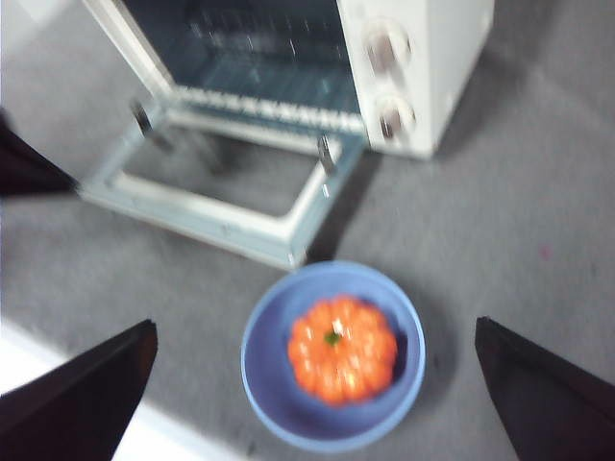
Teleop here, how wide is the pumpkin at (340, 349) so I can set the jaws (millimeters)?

Roughly 78 millimeters

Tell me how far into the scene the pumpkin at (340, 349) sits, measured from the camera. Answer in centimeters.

Roughly 31.1 centimeters

